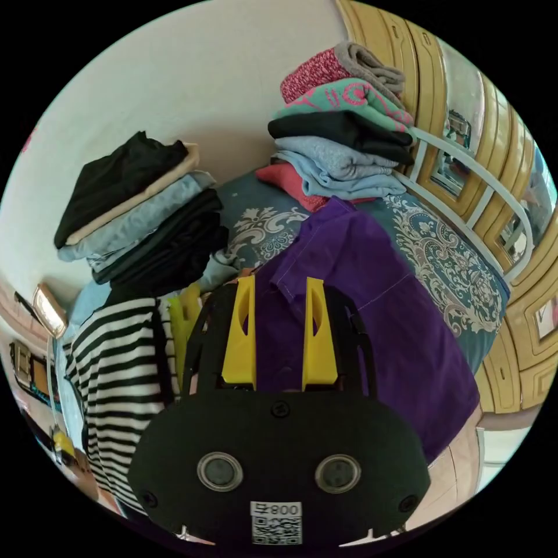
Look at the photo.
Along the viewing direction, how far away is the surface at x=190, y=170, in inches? 10.9 inches.
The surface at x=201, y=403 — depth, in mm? 44 millimetres.
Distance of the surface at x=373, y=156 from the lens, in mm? 357 millimetres.
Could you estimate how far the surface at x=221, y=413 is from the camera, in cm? 4.2 centimetres.
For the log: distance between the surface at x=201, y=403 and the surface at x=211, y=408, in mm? 4 millimetres.
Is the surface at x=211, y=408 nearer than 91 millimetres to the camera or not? Yes.
